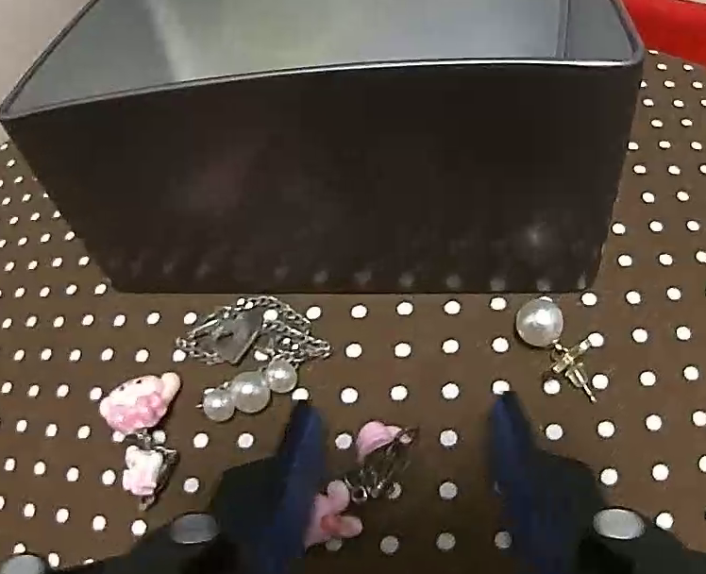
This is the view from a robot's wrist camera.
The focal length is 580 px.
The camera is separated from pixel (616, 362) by 130 millimetres.
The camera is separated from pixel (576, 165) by 109 millimetres.
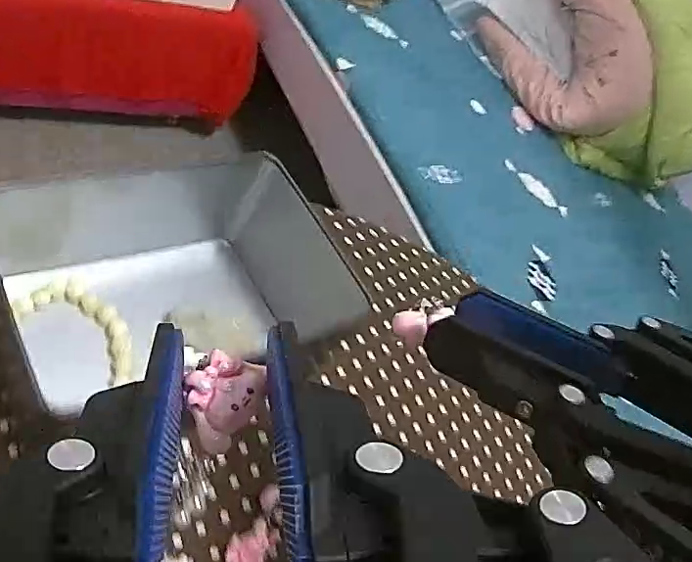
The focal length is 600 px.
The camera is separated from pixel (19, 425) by 204 millimetres.
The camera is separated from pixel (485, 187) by 1105 millimetres.
